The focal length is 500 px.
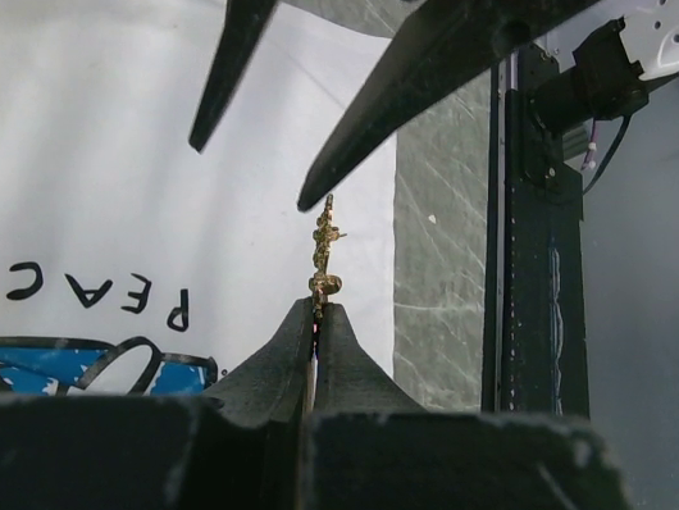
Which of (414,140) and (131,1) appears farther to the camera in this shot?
(414,140)

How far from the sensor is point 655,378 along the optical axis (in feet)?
2.004

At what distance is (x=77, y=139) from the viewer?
323mm

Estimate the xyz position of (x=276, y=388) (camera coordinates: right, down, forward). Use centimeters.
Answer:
(-1.1, 2.2, 8.4)

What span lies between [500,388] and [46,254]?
395mm

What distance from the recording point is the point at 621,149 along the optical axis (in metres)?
0.704

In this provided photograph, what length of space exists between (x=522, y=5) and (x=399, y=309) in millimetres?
337

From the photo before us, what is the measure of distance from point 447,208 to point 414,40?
36.9cm

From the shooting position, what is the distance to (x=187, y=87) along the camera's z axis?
1.217ft

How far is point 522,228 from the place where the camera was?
1.766 feet

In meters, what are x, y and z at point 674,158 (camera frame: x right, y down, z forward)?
(0.535, -0.155, 0.789)

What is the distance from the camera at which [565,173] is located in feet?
1.958

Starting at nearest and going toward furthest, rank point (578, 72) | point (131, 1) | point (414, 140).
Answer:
point (131, 1), point (414, 140), point (578, 72)

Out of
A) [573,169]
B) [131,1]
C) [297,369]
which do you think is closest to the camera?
[297,369]

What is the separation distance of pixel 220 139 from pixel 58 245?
136 mm

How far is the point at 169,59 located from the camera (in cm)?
36.9

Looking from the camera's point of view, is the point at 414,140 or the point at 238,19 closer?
the point at 238,19

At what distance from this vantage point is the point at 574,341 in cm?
53.8

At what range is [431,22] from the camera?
12.7 centimetres

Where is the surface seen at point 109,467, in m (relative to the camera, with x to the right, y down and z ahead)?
(-0.014, 0.013, 0.031)

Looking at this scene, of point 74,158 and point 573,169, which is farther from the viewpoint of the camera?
point 573,169

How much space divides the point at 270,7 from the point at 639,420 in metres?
0.635

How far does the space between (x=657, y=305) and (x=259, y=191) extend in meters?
0.564
